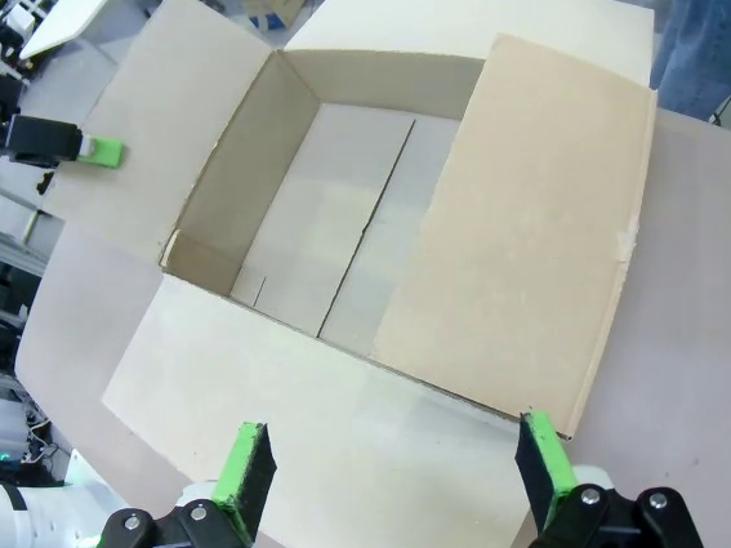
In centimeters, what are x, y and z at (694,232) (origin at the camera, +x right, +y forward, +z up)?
(28.1, 33.4, 3.9)

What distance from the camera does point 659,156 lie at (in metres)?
0.368

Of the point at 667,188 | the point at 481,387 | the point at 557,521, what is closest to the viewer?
the point at 557,521

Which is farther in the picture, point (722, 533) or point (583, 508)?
point (722, 533)

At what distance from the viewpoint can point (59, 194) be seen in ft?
1.054

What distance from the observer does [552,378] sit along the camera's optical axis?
22.4 centimetres

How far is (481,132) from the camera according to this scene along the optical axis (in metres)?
0.284

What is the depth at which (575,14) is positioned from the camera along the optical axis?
317mm

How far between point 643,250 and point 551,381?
20.5cm

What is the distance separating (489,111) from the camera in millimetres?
286

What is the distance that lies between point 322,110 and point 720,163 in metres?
0.440

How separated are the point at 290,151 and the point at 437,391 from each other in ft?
1.183

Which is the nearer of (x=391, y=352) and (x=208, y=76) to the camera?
(x=391, y=352)

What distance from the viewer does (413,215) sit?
1.428ft

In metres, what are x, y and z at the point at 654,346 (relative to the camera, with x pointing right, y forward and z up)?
(0.232, 0.326, -0.055)

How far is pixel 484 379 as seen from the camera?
236mm

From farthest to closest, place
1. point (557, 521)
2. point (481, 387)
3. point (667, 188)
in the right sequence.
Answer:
point (667, 188) > point (481, 387) > point (557, 521)

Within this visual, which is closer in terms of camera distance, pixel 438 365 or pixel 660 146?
pixel 438 365

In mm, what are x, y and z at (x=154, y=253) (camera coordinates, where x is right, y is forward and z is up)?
(-190, 394, 20)

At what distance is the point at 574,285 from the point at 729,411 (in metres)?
0.206

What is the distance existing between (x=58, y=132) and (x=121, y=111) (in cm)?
7.9

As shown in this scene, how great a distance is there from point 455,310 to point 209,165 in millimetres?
286

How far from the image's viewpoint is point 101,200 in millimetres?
348
